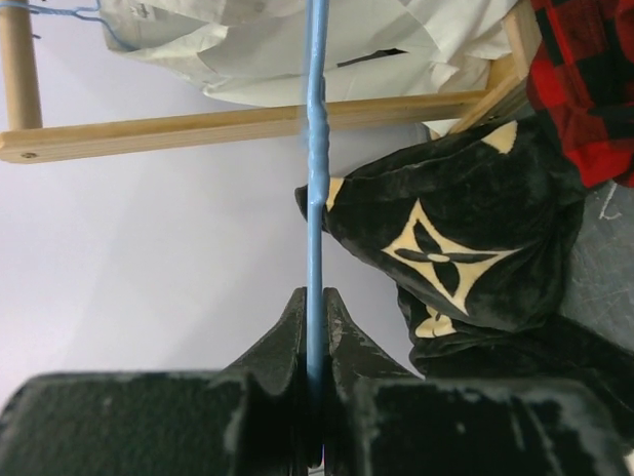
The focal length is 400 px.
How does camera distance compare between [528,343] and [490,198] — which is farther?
[528,343]

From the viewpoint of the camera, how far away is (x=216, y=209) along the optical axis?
72.9 cm

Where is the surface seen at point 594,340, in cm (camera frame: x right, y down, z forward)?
(30.2, 11.1, 42.6)

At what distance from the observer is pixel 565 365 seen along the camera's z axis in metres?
0.44

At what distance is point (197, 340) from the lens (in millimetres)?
727

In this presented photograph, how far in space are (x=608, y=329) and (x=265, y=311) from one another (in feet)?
1.72

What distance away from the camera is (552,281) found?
445 mm

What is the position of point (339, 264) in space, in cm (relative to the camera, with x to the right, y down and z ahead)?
(4.2, 5.0, 76.1)

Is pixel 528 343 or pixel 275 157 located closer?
pixel 528 343

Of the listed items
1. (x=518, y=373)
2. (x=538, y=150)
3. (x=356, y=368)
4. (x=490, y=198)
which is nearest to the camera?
(x=356, y=368)

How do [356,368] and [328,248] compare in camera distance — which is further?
[328,248]

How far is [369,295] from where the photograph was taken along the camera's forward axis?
2.531 feet

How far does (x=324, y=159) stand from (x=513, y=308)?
1.389 feet

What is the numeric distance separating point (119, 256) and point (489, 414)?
765 mm

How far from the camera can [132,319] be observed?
27.97 inches

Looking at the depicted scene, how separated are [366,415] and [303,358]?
5.2cm

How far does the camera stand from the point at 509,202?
0.40 m

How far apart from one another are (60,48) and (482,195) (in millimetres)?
744

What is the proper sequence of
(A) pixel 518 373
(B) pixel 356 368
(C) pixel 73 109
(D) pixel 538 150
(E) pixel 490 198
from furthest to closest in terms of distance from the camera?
(C) pixel 73 109
(A) pixel 518 373
(E) pixel 490 198
(D) pixel 538 150
(B) pixel 356 368

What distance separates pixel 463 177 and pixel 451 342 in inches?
9.78

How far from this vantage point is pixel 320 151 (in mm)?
103

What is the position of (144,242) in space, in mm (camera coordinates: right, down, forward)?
(-306, 8, 712)

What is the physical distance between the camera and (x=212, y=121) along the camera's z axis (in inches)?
16.58
